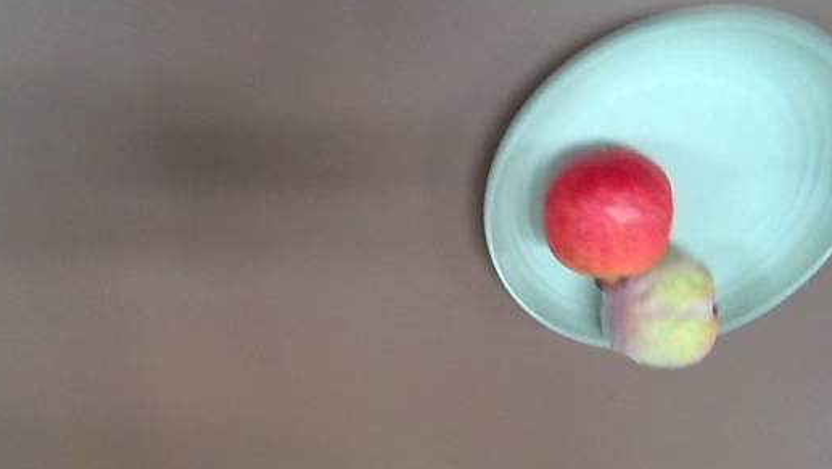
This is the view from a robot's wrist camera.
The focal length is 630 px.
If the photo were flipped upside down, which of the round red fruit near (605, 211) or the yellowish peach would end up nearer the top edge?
the yellowish peach

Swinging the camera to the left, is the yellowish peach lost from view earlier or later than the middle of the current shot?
earlier

